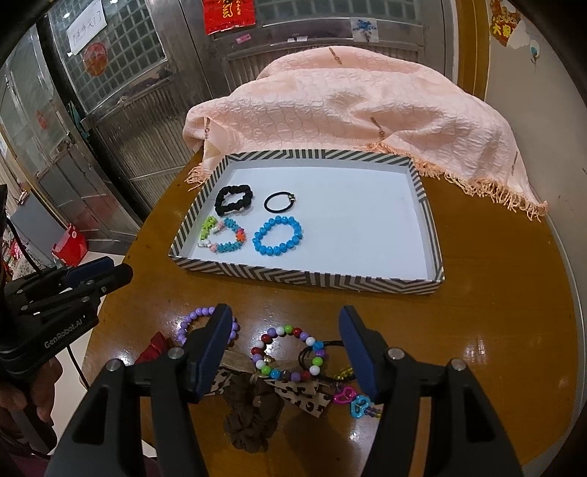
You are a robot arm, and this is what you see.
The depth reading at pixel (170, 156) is 896 mm.
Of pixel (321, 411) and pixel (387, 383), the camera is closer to pixel (387, 383).
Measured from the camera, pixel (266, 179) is 368 mm away.
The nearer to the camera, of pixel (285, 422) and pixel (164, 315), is pixel (285, 422).
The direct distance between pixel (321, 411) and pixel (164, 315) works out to 223 mm.
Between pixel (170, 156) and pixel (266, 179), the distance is 798 mm.
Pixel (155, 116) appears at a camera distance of 709 mm.
